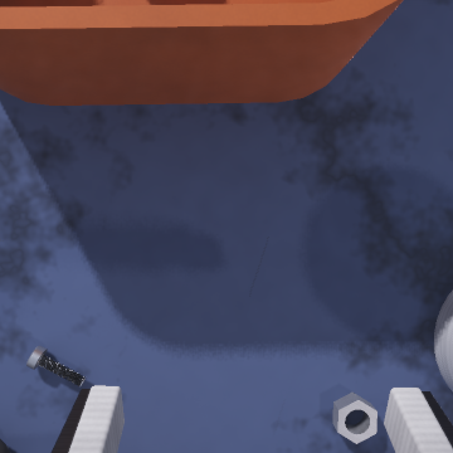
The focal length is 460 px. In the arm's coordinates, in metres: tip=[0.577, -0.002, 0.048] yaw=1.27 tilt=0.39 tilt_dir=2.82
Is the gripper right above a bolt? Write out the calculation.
Bolt: pixel (53, 366)
Going straight down, the gripper lands at: (239, 331)
Error right in the image ~ -0.077 m
Error up in the image ~ -0.012 m
Image right, in the arm's axes = (cos(yaw), sin(yaw)) = (cos(1.27), sin(1.27)) = (0.296, 0.955)
Image up, in the arm's axes = (-sin(yaw), cos(yaw)) = (-0.955, 0.296)
Move = error right * image right + error up * image up = -0.077 * (0.296, 0.955) + (-0.012) * (-0.955, 0.296) = (-0.011, -0.077) m
Goal = tip + move = (0.577, -0.002) + (-0.011, -0.077) = (0.566, -0.079) m
Length of the move = sqrt((-0.011)**2 + (-0.077)**2) = 0.078 m
Lined up (within 0.02 m)? 0.078 >= 0.02, so no
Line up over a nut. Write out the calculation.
Nut: pixel (363, 425)
Going straight down, the gripper lands at: (239, 331)
Error right in the image ~ 0.052 m
Error up in the image ~ -0.038 m
Image right, in the arm's axes = (cos(yaw), sin(yaw)) = (cos(1.27), sin(1.27)) = (0.296, 0.955)
Image up, in the arm's axes = (-sin(yaw), cos(yaw)) = (-0.955, 0.296)
Move = error right * image right + error up * image up = 0.052 * (0.296, 0.955) + (-0.038) * (-0.955, 0.296) = (0.052, 0.038) m
Goal = tip + move = (0.577, -0.002) + (0.052, 0.038) = (0.629, 0.036) m
Length of the move = sqrt(0.052**2 + 0.038**2) = 0.064 m
Lined up before the move (within 0.02 m)? 0.064 >= 0.02, so no
